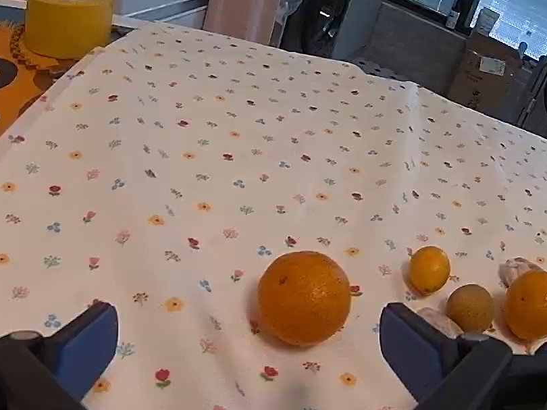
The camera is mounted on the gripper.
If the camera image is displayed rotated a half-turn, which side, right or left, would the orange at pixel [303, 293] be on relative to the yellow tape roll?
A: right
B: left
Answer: B
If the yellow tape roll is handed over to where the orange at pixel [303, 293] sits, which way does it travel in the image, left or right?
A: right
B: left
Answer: A
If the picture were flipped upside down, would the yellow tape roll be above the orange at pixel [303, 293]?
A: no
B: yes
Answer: A
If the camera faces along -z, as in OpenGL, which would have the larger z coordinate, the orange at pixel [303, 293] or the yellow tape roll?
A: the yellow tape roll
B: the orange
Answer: B
